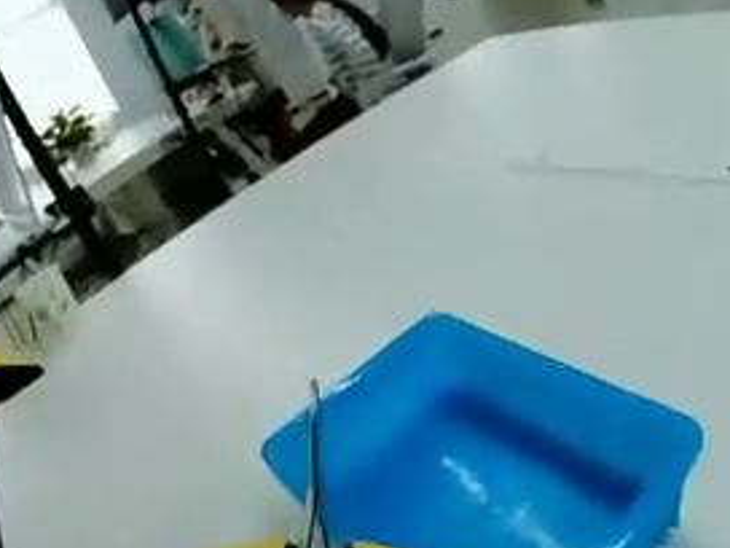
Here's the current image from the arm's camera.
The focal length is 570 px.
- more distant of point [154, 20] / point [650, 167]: Point [154, 20]
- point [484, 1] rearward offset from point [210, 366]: 232 cm
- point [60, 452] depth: 42 cm
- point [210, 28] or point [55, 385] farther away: Point [210, 28]
